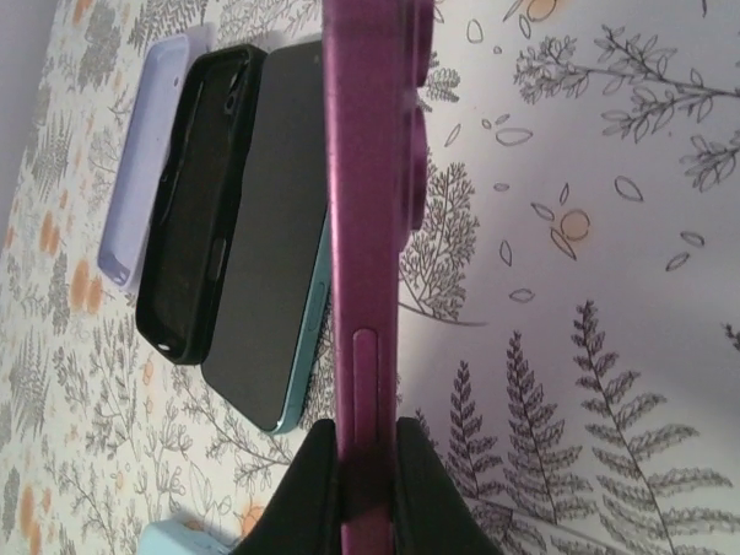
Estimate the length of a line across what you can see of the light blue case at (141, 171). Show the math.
Physical size ≈ 15.6 cm
Edge pixels: (110, 280), (181, 35)
Size in pixels = √((181 - 110)² + (280 - 35)²) = 255 px
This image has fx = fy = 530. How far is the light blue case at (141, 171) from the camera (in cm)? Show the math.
Distance from the camera = focal length · physical size / size in pixels = 530 · 15.6 / 255 = 32.4 cm
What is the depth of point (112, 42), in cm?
44.2
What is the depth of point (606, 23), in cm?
12.8
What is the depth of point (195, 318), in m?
0.242
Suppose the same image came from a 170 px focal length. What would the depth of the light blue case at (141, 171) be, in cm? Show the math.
Distance from the camera = focal length · physical size / size in pixels = 170 · 15.6 / 255 = 10.4 cm
